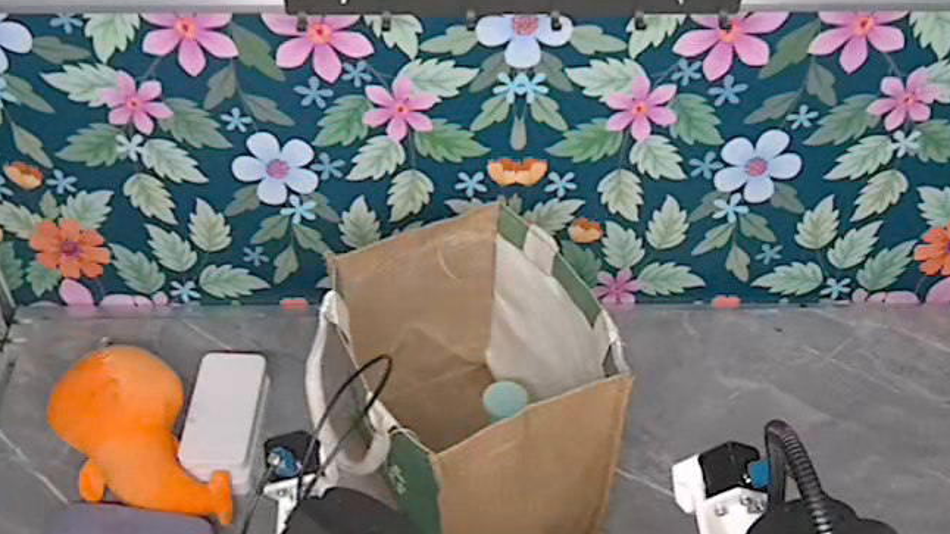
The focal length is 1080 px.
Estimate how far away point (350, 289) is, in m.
0.965
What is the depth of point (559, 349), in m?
1.010
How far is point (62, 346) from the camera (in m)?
1.231
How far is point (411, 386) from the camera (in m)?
1.140
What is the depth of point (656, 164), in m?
1.119
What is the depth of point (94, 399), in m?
1.048
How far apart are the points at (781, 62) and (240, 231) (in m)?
0.584
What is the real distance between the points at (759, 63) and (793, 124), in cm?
8.5
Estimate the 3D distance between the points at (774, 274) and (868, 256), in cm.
10.4
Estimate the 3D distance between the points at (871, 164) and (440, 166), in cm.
44.9
